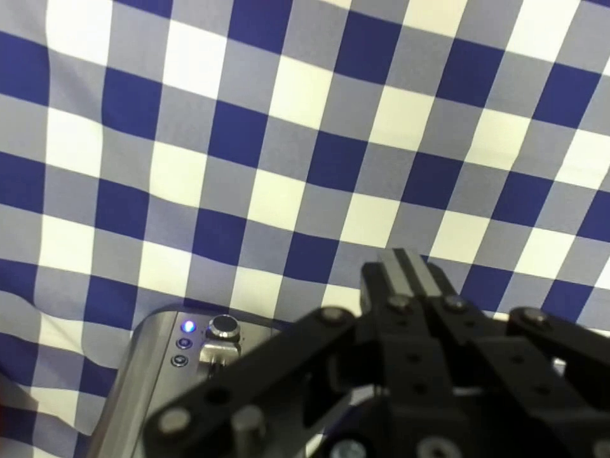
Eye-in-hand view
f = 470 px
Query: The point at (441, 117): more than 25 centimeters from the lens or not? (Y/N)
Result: Y
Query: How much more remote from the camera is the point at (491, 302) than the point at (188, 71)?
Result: ~8.8 centimeters
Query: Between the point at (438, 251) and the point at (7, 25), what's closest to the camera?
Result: The point at (7, 25)
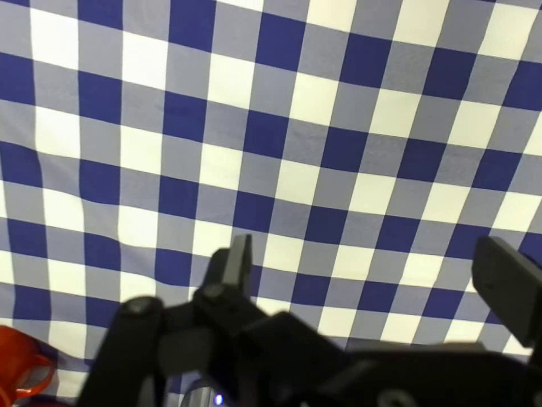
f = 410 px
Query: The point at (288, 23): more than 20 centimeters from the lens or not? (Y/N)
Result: Y
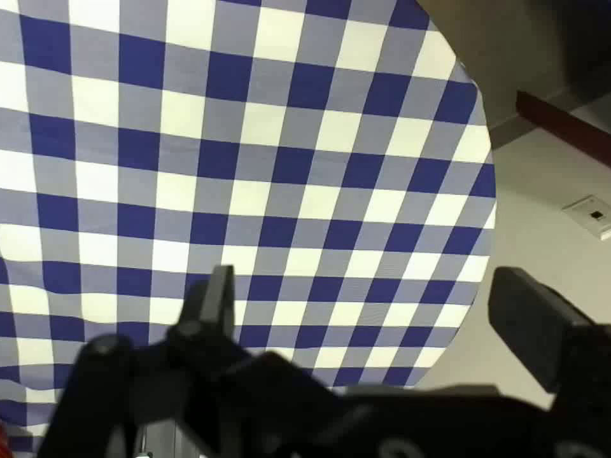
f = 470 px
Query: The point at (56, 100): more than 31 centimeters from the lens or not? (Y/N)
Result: Y
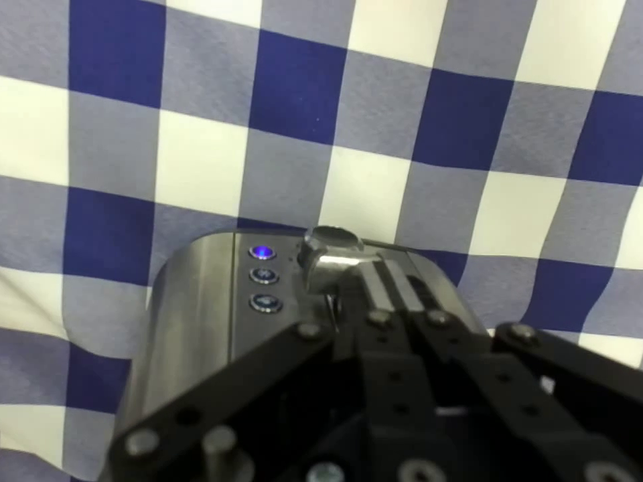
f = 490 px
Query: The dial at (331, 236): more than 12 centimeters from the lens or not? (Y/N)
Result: Y
